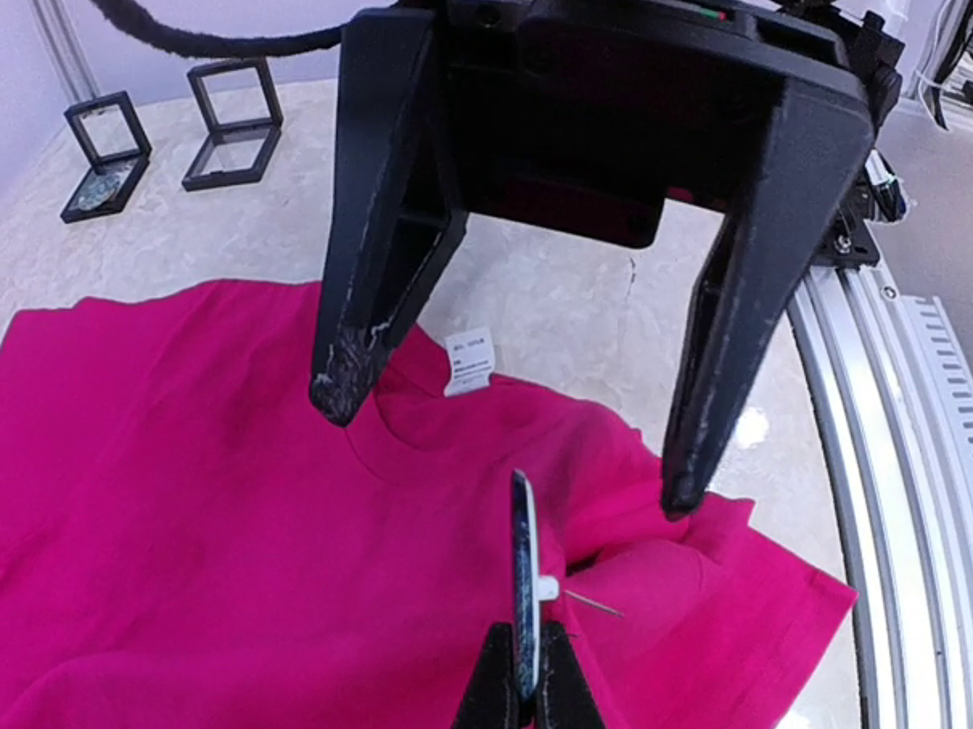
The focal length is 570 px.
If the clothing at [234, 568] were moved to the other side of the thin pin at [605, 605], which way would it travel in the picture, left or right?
right
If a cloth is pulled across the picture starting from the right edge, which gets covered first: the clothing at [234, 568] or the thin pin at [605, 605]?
the thin pin
